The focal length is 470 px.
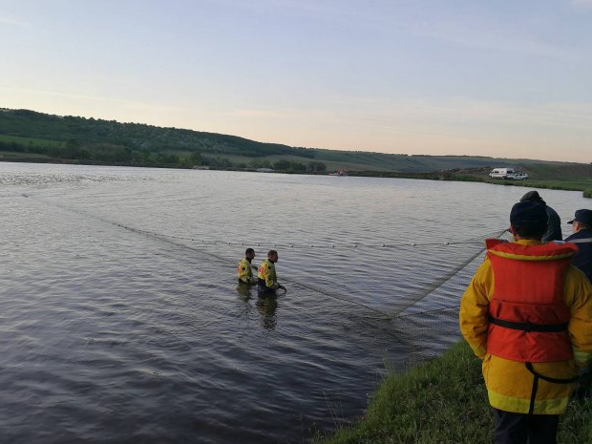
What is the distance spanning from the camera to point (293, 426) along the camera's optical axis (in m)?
8.35

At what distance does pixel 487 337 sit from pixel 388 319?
9.66 meters

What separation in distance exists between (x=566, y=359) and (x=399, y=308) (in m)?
10.8

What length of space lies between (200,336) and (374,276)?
969 centimetres

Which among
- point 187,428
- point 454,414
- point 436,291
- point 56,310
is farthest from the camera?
point 436,291

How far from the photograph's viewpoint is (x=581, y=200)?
7177cm

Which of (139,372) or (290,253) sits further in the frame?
(290,253)

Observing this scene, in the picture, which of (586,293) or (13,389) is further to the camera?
(13,389)

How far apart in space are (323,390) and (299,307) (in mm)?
5829

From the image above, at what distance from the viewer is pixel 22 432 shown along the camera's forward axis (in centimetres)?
809

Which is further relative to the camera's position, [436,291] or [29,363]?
[436,291]

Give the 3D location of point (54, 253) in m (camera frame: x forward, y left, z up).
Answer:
(23.25, 11.75, -1.55)

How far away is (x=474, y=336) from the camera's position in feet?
15.0

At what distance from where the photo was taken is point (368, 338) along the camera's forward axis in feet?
41.8

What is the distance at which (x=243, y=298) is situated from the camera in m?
16.5

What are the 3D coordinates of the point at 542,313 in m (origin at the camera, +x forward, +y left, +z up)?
(4.24, -2.23, -0.83)

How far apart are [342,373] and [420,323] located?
4.35 m

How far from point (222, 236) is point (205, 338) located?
19.0m

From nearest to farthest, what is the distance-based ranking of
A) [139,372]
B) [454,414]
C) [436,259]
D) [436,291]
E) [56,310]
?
[454,414] < [139,372] < [56,310] < [436,291] < [436,259]

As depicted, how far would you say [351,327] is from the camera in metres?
13.6

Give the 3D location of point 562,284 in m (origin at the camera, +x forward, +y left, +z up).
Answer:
(4.23, -2.40, -0.56)

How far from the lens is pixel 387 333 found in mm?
13062

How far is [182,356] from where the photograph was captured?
1136 cm
